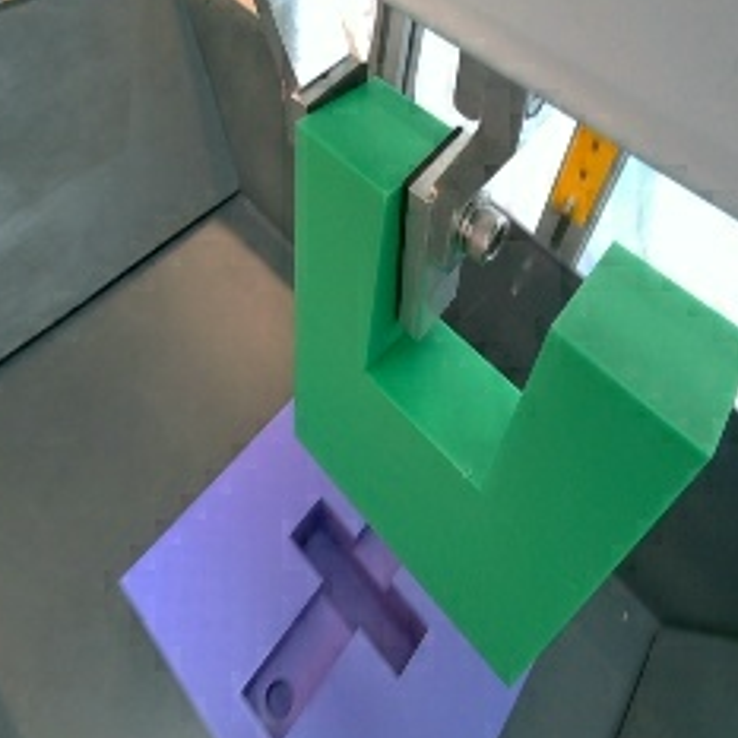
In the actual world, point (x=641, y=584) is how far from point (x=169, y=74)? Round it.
approx 59 centimetres
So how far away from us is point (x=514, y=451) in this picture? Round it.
Estimated at 11 centimetres.
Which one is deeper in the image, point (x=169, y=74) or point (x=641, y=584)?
Point (x=169, y=74), by depth.
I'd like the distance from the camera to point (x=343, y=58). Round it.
13 centimetres or so.
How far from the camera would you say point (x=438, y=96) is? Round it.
Maybe 52 centimetres.
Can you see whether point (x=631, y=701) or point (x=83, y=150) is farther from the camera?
Point (x=83, y=150) lies farther out.
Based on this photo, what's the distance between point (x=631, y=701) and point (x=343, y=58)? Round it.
Roughly 42 centimetres in a straight line.
